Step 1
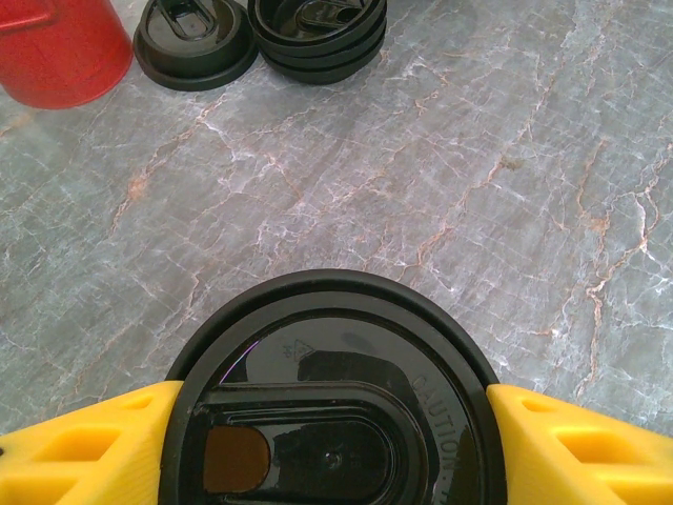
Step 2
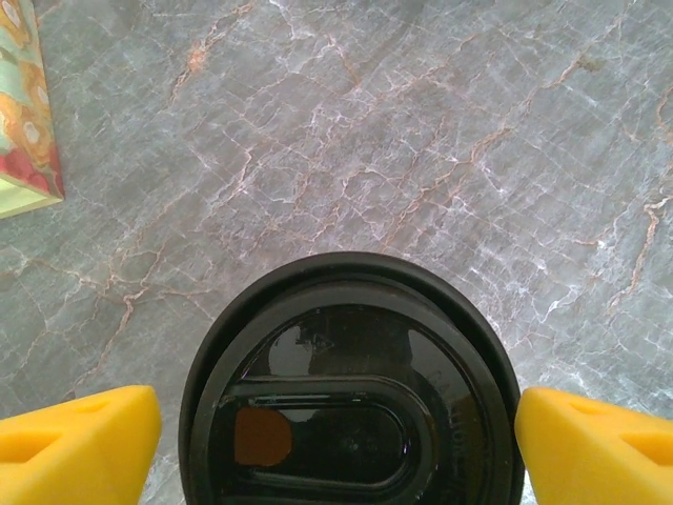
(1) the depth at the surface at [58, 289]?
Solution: 228 millimetres.
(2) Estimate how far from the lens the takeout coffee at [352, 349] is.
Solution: 94 millimetres.
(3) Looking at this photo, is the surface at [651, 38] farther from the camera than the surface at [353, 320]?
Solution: Yes.
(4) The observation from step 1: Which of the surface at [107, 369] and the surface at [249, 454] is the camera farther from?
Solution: The surface at [107, 369].
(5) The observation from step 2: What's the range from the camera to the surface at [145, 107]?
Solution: 250 millimetres.
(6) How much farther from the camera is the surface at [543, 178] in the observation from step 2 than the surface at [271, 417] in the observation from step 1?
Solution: 143 millimetres.
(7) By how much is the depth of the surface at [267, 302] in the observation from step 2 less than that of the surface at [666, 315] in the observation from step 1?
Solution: 130 millimetres.
